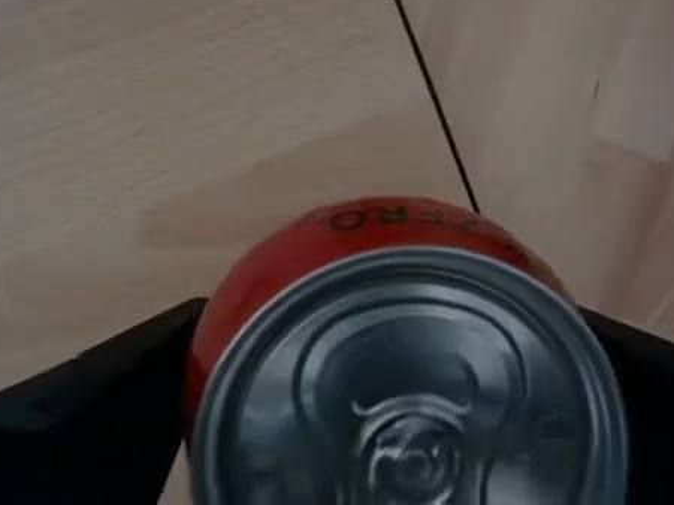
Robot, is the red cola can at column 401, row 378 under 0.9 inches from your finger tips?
no
